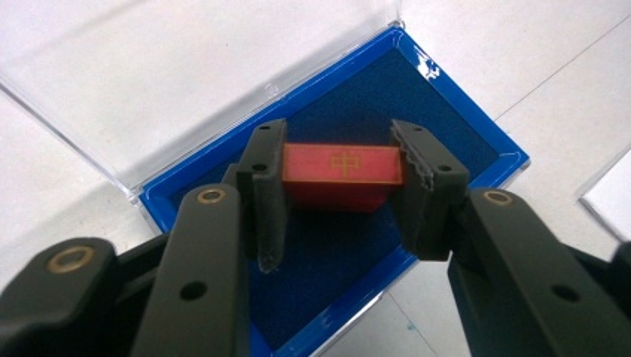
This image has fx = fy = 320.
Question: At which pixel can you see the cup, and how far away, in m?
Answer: Not in this picture

Question: What's the distance to point <405, 92> from the camera position? Report lengths in m.
Answer: 0.140 m

Question: Let me know whether the block is farther from the camera than 0.04 m. Reply YES or NO.
Answer: YES

Question: At what distance from the camera does the open case at <476, 149> appear? Report lengths in m.
Answer: 0.134 m

Question: Distance of point <69, 110> from the lens? Report lengths in m.
Answer: 0.143 m

